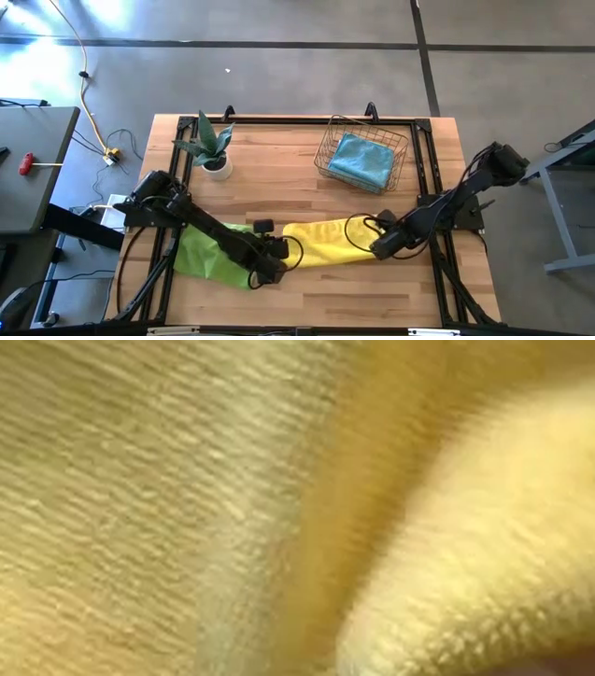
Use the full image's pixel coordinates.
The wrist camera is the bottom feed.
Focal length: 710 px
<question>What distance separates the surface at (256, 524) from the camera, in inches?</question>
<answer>4.6 inches.</answer>
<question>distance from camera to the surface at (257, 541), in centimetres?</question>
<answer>11.7 centimetres.</answer>
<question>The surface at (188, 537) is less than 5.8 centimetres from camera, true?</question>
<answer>No.</answer>
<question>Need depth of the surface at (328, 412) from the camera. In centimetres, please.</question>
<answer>11.4 centimetres.</answer>
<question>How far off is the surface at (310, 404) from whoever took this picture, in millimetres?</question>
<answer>113 millimetres.</answer>
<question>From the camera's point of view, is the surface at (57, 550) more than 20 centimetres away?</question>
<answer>No.</answer>
